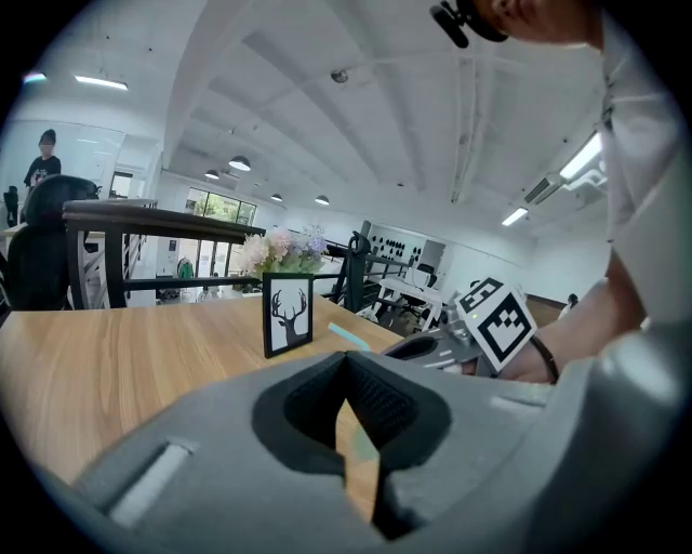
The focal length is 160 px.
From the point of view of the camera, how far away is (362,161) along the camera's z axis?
4.17 meters

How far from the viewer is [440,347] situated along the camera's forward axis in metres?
0.17

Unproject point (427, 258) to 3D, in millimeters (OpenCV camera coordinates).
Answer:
(2819, -570, 5267)

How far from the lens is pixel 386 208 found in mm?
5367

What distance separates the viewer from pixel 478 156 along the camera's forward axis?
2230 mm

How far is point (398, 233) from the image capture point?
218.47 inches

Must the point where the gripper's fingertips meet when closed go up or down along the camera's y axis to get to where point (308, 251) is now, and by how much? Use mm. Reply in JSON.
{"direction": "up", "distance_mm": 114}

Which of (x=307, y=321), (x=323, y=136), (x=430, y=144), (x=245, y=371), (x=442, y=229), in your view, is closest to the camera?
(x=245, y=371)

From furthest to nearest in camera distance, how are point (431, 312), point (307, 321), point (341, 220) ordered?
point (341, 220) > point (431, 312) > point (307, 321)

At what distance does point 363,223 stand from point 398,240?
1.40 metres

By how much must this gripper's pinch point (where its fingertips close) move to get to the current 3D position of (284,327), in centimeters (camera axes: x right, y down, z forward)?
(-16.2, 8.0, 27.8)

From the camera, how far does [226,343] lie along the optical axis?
332 millimetres

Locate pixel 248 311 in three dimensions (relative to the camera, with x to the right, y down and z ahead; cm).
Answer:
(-33.2, 12.4, 50.1)

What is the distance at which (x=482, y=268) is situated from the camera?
438.7 cm

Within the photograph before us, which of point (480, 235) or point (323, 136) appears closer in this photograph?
point (323, 136)

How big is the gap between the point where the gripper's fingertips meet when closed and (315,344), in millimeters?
393

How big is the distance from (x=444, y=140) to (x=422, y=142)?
0.49 m

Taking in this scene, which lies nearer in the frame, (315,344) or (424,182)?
(315,344)

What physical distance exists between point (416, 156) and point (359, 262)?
3.71m

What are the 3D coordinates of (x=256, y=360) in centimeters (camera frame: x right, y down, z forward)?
(-20.5, 19.9, 32.4)

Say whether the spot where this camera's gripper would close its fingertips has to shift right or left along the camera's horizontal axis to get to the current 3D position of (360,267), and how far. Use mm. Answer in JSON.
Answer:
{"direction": "right", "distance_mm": 102}

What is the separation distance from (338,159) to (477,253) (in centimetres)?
528.2

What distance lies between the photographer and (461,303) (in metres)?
0.18

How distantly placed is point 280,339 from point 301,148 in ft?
17.28

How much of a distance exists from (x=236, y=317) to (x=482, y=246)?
244.43 inches

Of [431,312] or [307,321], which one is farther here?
[431,312]

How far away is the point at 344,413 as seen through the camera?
0.27 metres
